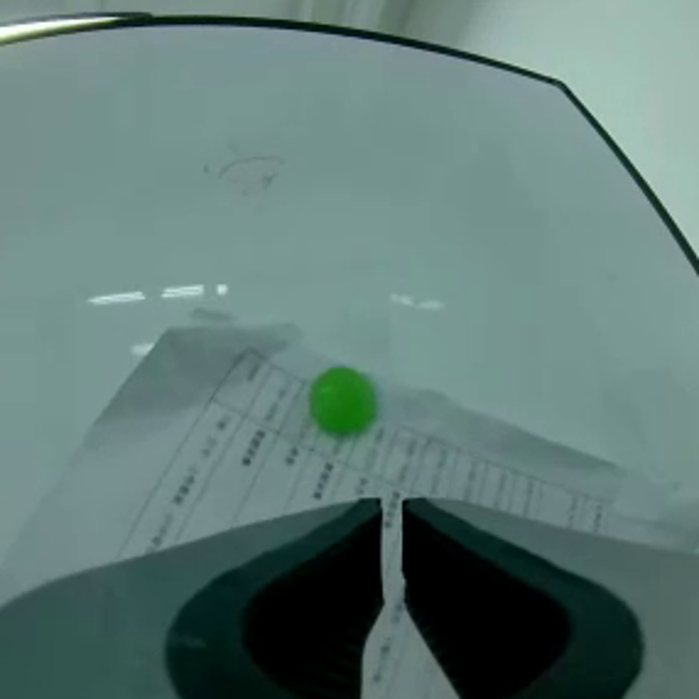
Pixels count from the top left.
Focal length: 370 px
Query: How far does the magnet at pixel (x=339, y=405) sit from the paper at pixel (x=219, y=430)?
Result: 0.053 m.
Query: will need to grip the magnet, how wide is it
Result: 0.030 m.
